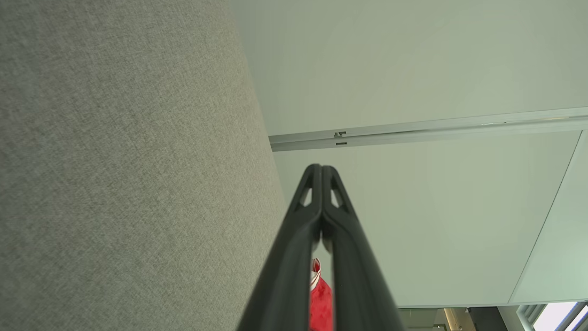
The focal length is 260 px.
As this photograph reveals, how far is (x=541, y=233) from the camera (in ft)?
2.946

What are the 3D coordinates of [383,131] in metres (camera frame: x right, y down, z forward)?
(0.271, -0.105, 0.774)

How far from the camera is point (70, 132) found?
0.134 m

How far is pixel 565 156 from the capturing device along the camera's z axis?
0.735 meters

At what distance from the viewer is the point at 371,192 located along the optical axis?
2.921 ft

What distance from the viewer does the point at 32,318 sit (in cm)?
11.7

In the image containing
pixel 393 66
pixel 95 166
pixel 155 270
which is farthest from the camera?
pixel 393 66

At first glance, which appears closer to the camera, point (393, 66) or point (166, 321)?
point (166, 321)

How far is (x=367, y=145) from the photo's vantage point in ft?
2.638

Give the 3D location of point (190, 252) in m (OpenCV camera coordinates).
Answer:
(-0.082, 0.070, 0.215)

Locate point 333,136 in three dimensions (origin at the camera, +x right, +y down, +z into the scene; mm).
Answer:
(124, -93, 805)

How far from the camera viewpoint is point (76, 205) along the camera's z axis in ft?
0.448

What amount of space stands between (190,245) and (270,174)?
234 mm

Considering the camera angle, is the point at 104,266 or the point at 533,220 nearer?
the point at 104,266

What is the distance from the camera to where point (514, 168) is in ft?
2.565

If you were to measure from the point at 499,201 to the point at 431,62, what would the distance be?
564 millimetres

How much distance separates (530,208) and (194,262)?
43.85 inches

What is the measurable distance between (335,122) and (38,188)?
0.716 meters

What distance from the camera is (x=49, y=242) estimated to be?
4.91 inches

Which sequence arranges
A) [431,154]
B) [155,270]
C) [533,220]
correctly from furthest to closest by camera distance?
[533,220] > [431,154] > [155,270]

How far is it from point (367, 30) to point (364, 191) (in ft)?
1.650

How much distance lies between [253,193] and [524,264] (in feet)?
4.051

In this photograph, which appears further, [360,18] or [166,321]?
[360,18]
